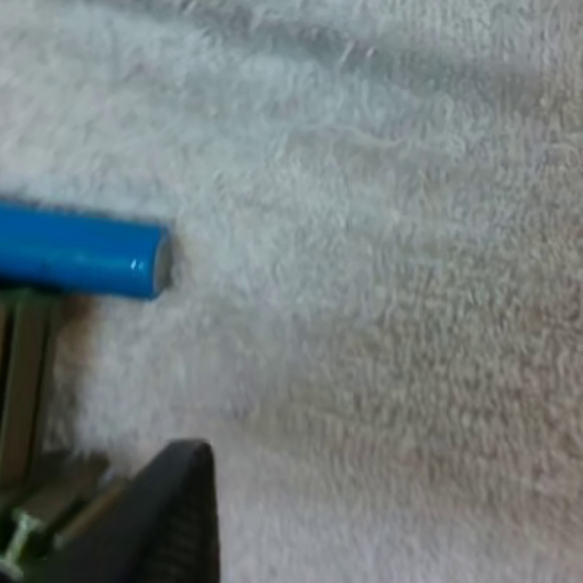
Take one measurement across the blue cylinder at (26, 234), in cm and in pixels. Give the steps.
Actual span ≈ 1.8 cm
Endpoints: (20, 280), (30, 205)
Apparent span = √((30 − 20)² + (280 − 205)²) = 76 px
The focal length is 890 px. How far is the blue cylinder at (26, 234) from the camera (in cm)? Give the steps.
Depth = focal length × actual span / apparent span = 890 × 1.8 / 76 = 21.1 cm
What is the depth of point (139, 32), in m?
0.214
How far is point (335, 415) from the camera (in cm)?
21.6
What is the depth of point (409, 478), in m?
0.216
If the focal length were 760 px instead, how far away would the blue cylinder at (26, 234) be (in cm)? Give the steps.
Depth = focal length × actual span / apparent span = 760 × 1.8 / 76 = 18.0 cm
